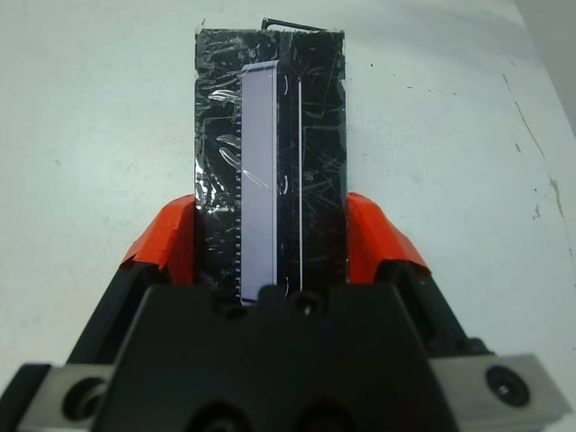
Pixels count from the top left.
Q1. Report the depth value at the point @ column 269, row 134. Answer in mm. A rough figure will do. Leave out the unit.
A1. 112

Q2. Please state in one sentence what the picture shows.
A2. A gripper with orange finger pads is positioned around a dark, shiny rectangular object with a pale strip along it, above a whitish surface.

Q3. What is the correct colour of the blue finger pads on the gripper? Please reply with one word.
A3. Orange

Q4. The surface at column 159, row 179 and the point @ column 269, row 134: distance (mm)? A rough figure will do. Leave out the unit.
A4. 64

Q5. the surface at column 460, row 310 or the surface at column 228, row 58 nearer to camera
A5. surface at column 228, row 58

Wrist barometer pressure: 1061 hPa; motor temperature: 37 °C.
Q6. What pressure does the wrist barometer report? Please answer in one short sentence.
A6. The wrist barometer reports a pressure of 1061 hPa.

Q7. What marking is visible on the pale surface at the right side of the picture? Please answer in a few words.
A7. Thin, dark, crack-like lines

